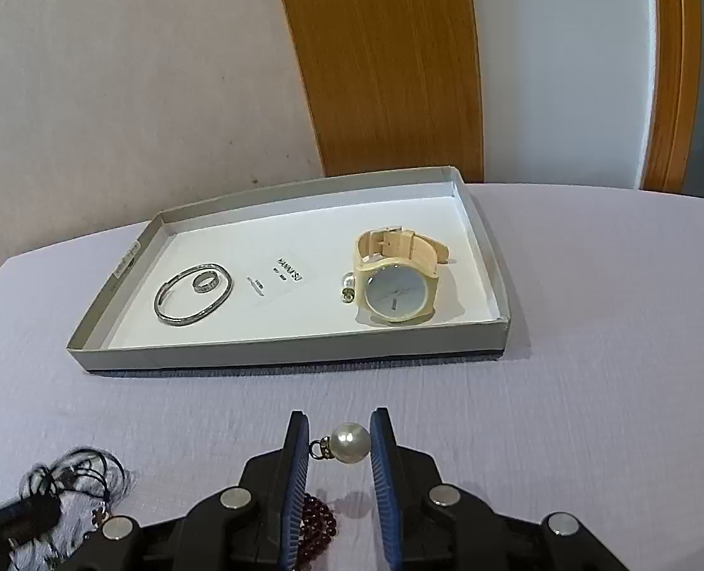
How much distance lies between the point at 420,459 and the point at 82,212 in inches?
22.69

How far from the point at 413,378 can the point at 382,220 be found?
0.531 ft

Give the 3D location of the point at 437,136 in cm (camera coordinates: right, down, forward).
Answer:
(8.2, -14.5, 35.3)

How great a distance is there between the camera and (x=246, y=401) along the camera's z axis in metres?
0.21

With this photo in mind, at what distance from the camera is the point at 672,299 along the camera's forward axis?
0.21 meters

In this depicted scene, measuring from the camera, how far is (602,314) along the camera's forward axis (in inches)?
8.46

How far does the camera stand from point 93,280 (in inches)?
13.99

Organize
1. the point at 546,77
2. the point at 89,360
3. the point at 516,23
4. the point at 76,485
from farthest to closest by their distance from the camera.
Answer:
the point at 546,77
the point at 516,23
the point at 89,360
the point at 76,485

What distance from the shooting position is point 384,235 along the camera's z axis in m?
0.27

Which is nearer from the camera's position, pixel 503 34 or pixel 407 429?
pixel 407 429

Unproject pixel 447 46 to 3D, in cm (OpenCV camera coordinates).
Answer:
(8.5, -21.4, 29.3)

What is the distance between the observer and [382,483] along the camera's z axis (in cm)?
8.5

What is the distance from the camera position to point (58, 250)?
1.477ft

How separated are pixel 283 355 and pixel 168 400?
0.08 meters

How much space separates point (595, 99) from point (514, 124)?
0.10m

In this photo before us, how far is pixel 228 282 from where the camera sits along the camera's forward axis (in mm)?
291

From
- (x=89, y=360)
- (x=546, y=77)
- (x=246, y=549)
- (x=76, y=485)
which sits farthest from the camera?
(x=546, y=77)

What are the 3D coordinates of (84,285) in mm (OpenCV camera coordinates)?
(-286, -7, 350)

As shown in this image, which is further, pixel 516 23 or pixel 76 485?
pixel 516 23

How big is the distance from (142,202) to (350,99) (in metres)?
0.30

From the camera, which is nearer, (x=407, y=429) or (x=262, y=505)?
(x=262, y=505)

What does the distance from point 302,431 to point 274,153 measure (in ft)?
1.16

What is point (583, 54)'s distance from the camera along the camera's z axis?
280 mm
